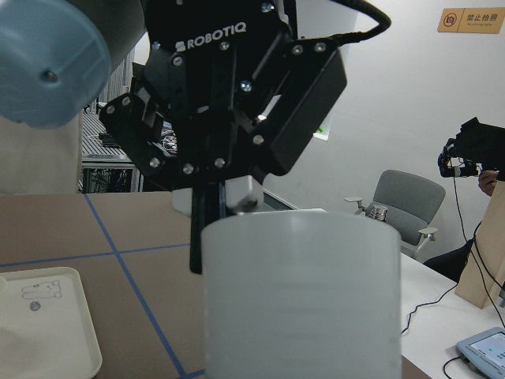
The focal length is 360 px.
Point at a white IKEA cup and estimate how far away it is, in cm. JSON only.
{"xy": [302, 283], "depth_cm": 10.4}
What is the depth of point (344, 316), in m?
0.104
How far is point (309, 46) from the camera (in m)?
0.169
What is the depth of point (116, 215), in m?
1.065
